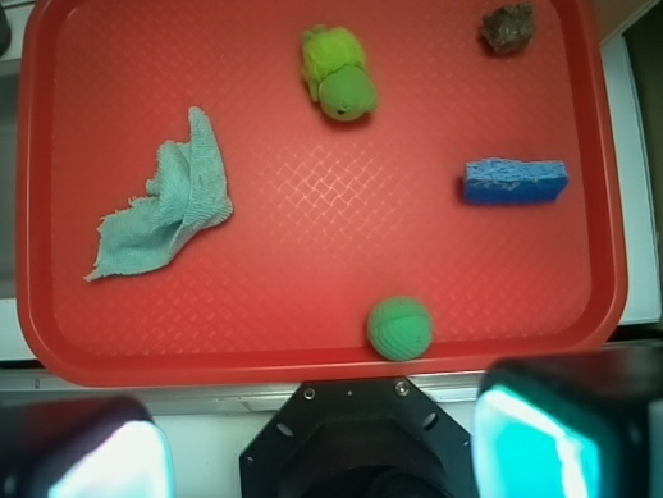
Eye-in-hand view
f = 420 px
From this vantage point, how far off is the cloth near (169, 209)? Answer in centimetres. Roughly is fine. Just the number. 27
I'd like the distance from the camera to the tray near (321, 252). Answer in centimetres. Roughly is fine. Just the number. 29
Depth reading at pixel (366, 360)? Answer in centimetres. Roughly is fine. Just the number. 27
Give me the depth of pixel (417, 332). Answer in centimetres. Roughly is fine. Just the number. 26
